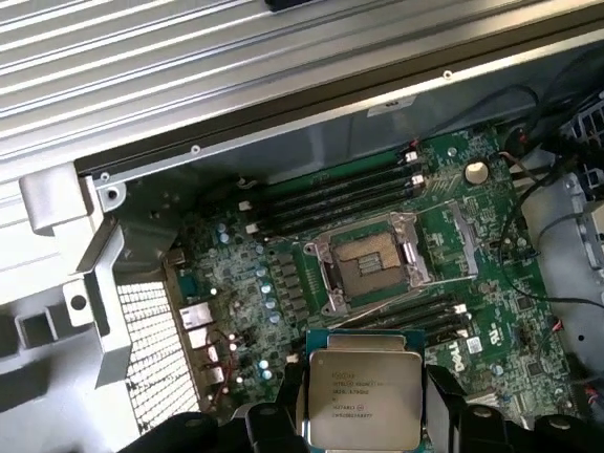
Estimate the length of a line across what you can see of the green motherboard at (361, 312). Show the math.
Physical size ~ 27.8 cm
Edge pixels: (236, 345), (537, 267)
Size in pixels = sqrt((537 - 236)**2 + (345 - 267)**2) = 311 px
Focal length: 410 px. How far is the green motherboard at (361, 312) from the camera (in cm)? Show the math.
Distance = focal length * physical size / size in pixels = 410 * 27.8 / 311 = 36.6 cm
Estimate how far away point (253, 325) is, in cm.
36.9
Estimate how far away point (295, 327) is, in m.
0.37
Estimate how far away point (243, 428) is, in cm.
10.4
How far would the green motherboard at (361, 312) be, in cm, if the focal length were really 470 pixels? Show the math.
Distance = focal length * physical size / size in pixels = 470 * 27.8 / 311 = 42.0 cm
